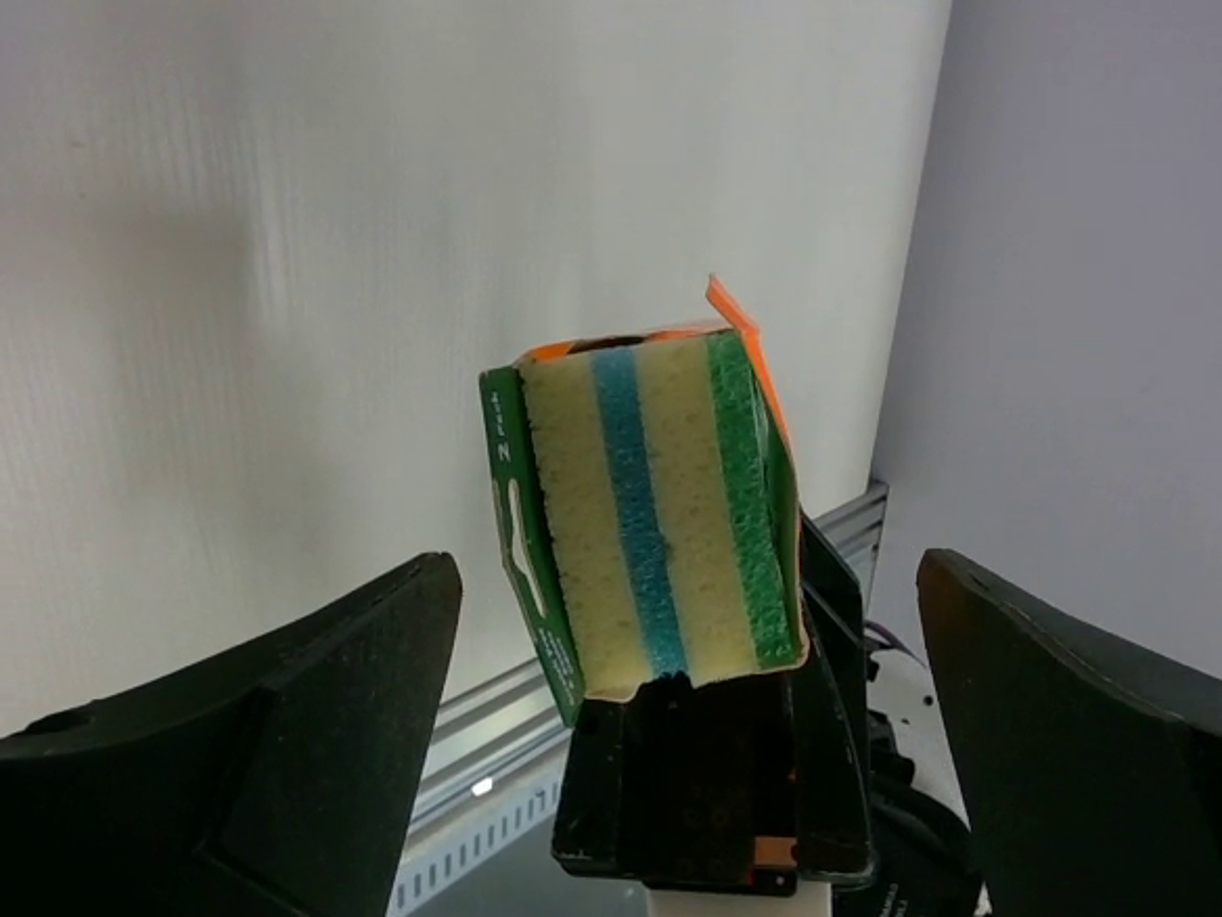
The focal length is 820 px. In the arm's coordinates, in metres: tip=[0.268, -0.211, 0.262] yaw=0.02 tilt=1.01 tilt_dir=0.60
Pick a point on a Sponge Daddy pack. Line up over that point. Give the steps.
Sponge Daddy pack: at (639, 449)
Where the gripper would land: (141, 364)
Error right in the picture ≈ -0.006 m (measured parallel to the ground, though from here the point appears right of the landing spot)
Error up in the picture ≈ 0.025 m (measured parallel to the ground, though from here the point appears below the landing spot)
Picture right, in the arm's axes = (cos(yaw), sin(yaw)) = (cos(0.02), sin(0.02)) = (1.000, 0.020)
Picture up, in the arm's axes = (-sin(yaw), cos(yaw)) = (-0.020, 1.000)
Move = error right × picture right + error up × picture up = -0.006 × (1.000, 0.020) + 0.025 × (-0.020, 1.000) = (-0.007, 0.025) m
New position = tip + move = (0.268, -0.211) + (-0.007, 0.025) = (0.261, -0.186) m
Length of the move = √((-0.007)² + 0.025²) = 0.026 m
Lined up already (within 0.02 m)? 0.026 ≥ 0.02, so no
